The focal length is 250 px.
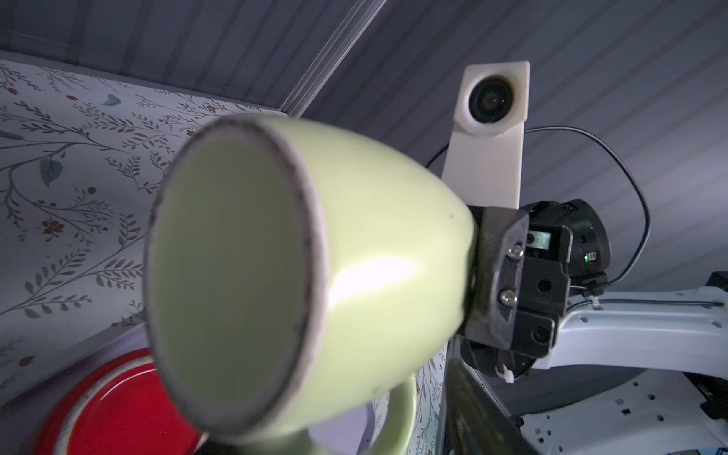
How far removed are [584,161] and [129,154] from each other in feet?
2.450

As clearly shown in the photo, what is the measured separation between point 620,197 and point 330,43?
0.692 m

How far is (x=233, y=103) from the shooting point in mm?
527

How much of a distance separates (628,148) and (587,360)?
449mm

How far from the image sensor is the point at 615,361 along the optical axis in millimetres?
235

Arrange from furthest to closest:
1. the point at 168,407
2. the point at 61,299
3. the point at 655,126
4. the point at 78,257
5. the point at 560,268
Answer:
1. the point at 655,126
2. the point at 78,257
3. the point at 61,299
4. the point at 168,407
5. the point at 560,268

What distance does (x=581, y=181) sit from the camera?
51.3 cm

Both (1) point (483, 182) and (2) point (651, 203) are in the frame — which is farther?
(2) point (651, 203)

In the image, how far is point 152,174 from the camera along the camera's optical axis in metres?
0.318

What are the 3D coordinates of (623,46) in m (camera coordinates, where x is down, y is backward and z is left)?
(-0.298, -0.447, -0.455)

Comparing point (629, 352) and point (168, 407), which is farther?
point (629, 352)

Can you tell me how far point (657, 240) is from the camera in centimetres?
49.0

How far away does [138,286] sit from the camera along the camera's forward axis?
0.813 feet

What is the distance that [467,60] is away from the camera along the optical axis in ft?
1.771

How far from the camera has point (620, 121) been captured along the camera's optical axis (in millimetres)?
471

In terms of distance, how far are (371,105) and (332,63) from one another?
0.141m

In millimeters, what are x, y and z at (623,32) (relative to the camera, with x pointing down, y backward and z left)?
(-318, -444, -451)

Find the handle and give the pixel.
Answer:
[397, 413]
